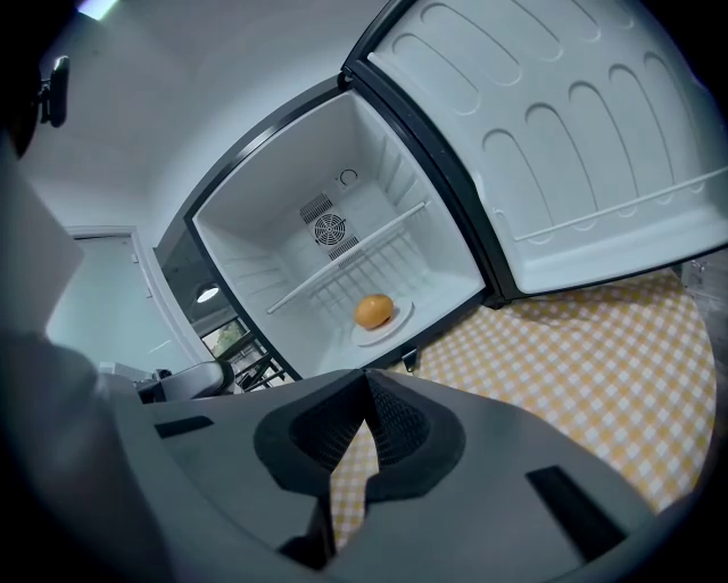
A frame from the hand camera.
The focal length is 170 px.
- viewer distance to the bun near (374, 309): 33.9 cm
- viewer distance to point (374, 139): 26.0 cm
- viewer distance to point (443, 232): 28.9 cm
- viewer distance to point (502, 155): 13.9 cm
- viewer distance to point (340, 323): 51.2 cm
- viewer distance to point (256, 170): 25.1 cm
